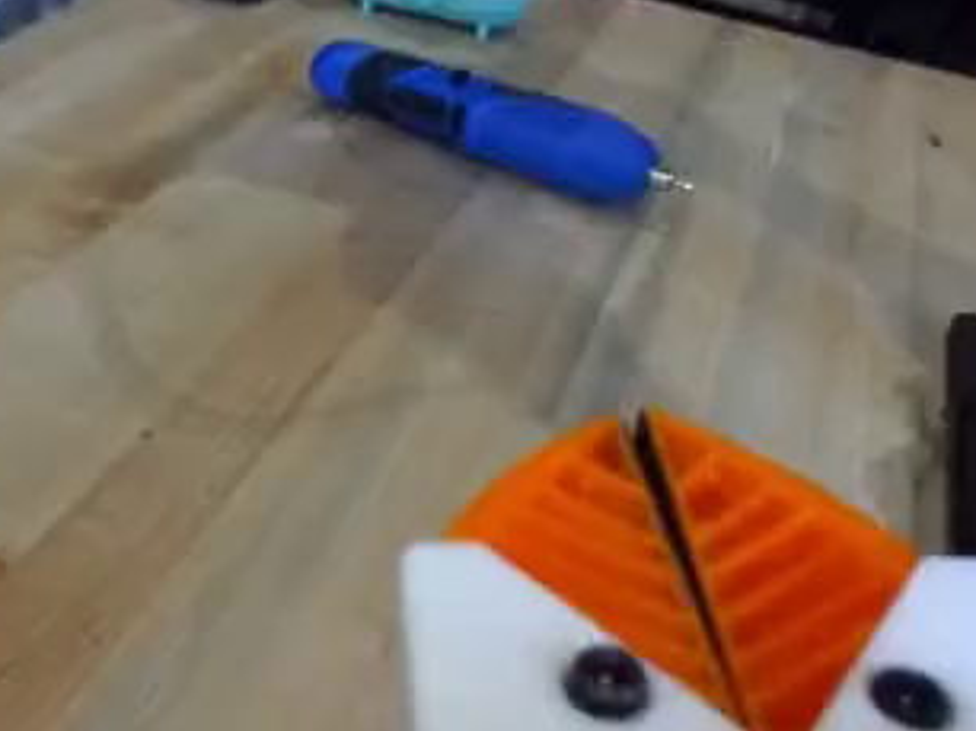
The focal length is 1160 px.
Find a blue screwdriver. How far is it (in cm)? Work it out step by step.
Pixel: (483, 119)
Opposite edges: (476, 160), (501, 85)
Span in pixels = sqrt((501 - 476)^2 + (160 - 85)^2) = 79 px
Real span: about 4.2 cm
Depth = focal length * real span / span in pixels = 1160 * 4.2 / 79 = 61.7 cm
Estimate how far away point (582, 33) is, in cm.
83.7
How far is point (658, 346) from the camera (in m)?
0.520
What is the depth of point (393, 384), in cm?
47.4
